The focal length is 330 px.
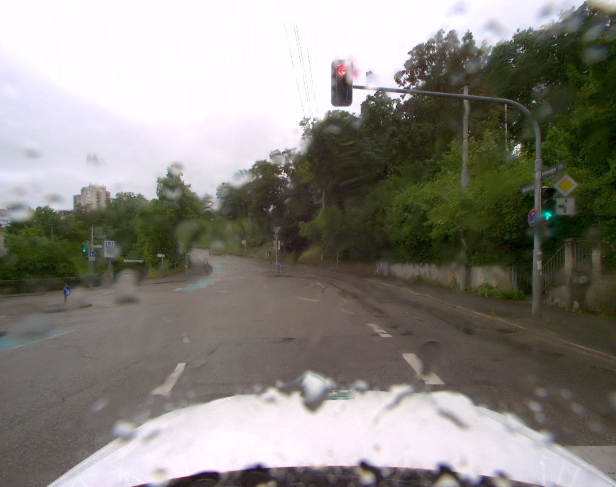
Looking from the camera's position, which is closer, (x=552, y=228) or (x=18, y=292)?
(x=552, y=228)

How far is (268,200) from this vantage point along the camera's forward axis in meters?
54.1

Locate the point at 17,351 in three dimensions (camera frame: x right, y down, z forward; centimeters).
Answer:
(-578, 214, 674)

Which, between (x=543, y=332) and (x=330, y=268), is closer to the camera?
(x=543, y=332)

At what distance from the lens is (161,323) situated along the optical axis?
9020mm

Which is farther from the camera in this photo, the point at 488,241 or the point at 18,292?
the point at 18,292

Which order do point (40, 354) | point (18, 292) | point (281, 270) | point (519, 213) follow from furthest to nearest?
point (281, 270) → point (18, 292) → point (519, 213) → point (40, 354)

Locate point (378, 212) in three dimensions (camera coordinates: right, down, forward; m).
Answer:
(5.53, -2.36, 25.78)

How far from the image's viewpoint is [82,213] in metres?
79.8

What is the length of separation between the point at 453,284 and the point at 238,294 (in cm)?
1044

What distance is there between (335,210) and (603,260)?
93.5 feet

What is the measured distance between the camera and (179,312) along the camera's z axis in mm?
11162

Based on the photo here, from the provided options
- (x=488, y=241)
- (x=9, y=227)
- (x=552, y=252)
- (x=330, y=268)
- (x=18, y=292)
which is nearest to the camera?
(x=552, y=252)

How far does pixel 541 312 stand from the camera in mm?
8717

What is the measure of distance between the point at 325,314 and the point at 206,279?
20489mm

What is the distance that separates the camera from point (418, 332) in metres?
7.24

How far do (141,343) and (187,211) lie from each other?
33121mm

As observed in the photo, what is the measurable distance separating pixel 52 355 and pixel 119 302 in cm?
928

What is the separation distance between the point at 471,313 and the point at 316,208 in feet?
152

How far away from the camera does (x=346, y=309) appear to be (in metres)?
10.3

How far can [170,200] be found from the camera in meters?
37.4

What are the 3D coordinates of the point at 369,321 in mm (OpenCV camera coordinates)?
(1633, 2028, 8527)

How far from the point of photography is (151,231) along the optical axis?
3363cm
